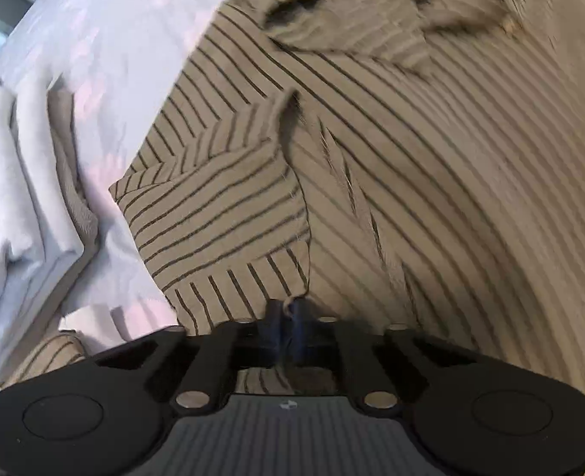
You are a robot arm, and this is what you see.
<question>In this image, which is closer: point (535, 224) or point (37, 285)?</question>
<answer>Point (535, 224), I think.</answer>
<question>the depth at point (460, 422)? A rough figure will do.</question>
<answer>Its depth is about 2 in.</answer>
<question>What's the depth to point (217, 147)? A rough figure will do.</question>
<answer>I'd say 7 in.</answer>
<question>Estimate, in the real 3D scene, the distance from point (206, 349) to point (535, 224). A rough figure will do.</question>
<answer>They're about 6 in apart.</answer>
